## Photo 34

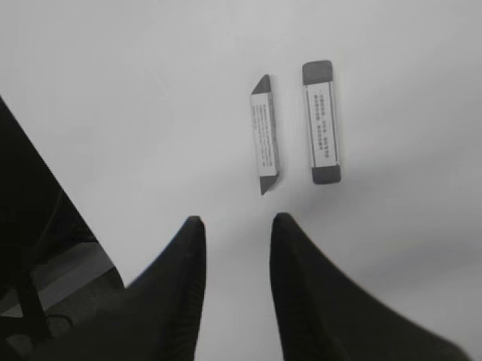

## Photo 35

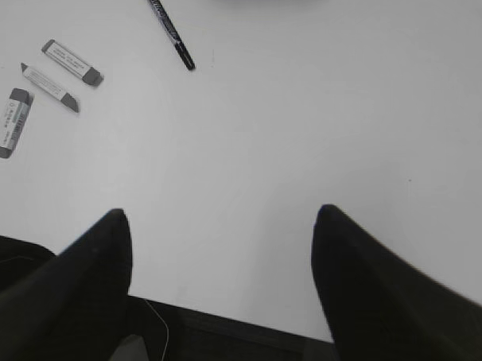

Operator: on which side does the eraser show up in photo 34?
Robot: Right
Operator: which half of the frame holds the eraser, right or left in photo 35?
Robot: Left
